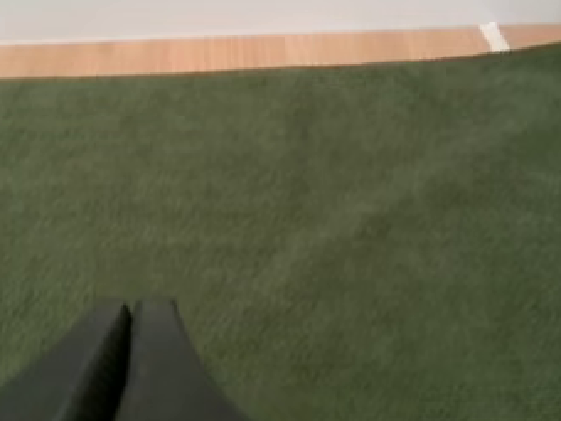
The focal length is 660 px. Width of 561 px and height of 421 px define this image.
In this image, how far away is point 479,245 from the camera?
0.306 meters

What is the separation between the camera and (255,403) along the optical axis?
0.800 feet

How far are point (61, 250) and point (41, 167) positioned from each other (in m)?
0.069

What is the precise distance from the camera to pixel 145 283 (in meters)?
0.286

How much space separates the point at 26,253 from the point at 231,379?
0.119m

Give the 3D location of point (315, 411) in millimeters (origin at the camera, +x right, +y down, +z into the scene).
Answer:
(12, 71, 243)

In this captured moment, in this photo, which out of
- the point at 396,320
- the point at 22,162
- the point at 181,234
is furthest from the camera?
the point at 22,162

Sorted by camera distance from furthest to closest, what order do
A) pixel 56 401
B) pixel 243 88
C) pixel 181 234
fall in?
pixel 243 88, pixel 181 234, pixel 56 401

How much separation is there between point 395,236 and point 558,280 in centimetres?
6.9

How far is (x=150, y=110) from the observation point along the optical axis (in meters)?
0.389

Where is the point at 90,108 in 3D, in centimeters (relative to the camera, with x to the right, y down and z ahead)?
(-11.8, -6.3, 39.2)

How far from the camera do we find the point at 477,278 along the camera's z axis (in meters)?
0.290

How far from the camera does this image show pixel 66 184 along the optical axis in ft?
1.106

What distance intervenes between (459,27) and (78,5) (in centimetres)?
27.3

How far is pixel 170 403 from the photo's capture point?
79 mm

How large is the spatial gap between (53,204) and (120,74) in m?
0.137

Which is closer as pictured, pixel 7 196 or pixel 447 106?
pixel 7 196

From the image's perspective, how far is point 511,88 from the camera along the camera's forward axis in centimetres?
39.9

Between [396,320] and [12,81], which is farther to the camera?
[12,81]

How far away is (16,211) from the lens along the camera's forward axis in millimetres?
321

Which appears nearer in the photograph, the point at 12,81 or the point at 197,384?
the point at 197,384

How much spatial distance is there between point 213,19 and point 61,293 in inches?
10.03

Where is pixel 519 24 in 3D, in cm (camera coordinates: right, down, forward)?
(16.8, -13.3, 47.0)
